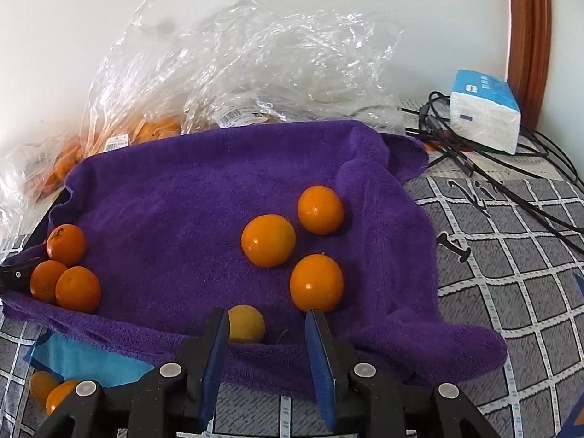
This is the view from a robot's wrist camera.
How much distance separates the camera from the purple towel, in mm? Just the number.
244
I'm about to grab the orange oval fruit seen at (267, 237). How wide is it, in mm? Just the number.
34
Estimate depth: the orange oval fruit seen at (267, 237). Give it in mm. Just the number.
171
